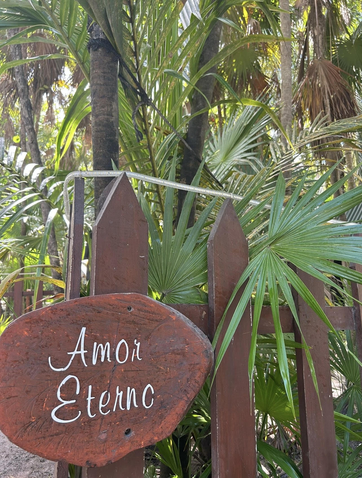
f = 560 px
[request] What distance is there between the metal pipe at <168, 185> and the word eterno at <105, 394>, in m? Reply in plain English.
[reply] The distance separating the metal pipe at <168, 185> and the word eterno at <105, 394> is roughly 0.409 m.
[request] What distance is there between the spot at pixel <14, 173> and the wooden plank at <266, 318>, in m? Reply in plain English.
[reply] The distance separating the spot at pixel <14, 173> and the wooden plank at <266, 318> is roughly 0.930 m.
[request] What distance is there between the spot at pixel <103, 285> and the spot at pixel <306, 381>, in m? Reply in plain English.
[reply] The distance separating the spot at pixel <103, 285> and the spot at pixel <306, 381> is roughly 0.493 m.
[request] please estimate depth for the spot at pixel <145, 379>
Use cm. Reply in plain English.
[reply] The estimated depth of the spot at pixel <145, 379> from the camera is 94.6 cm.
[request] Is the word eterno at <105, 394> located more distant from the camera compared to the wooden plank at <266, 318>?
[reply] Nope.
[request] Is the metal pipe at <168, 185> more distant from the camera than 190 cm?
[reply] Nope.
